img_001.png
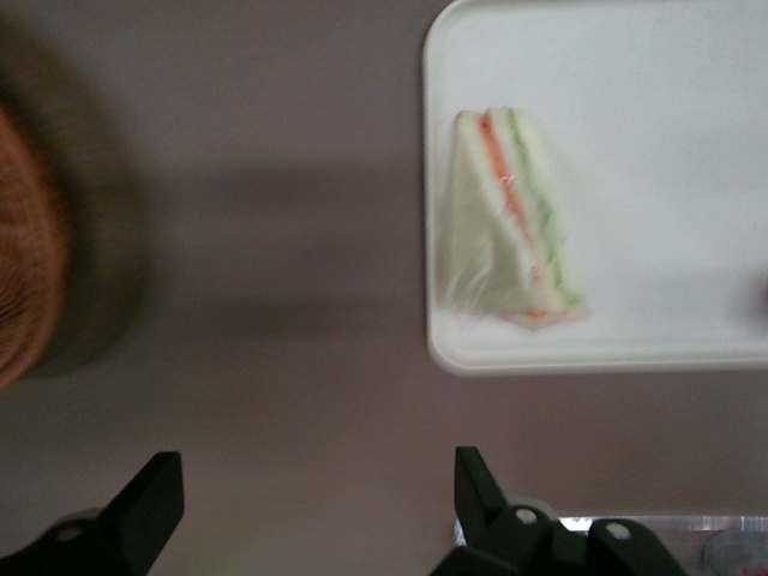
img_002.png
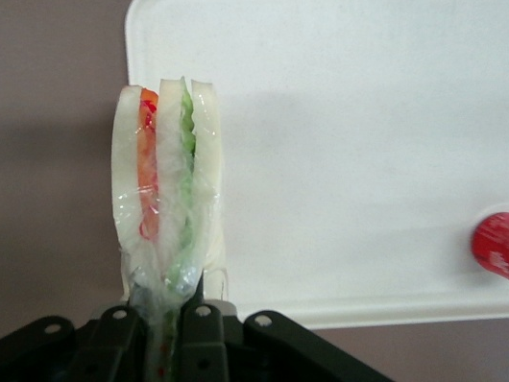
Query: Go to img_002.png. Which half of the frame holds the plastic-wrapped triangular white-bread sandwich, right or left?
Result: left
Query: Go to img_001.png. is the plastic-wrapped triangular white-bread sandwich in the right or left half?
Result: right
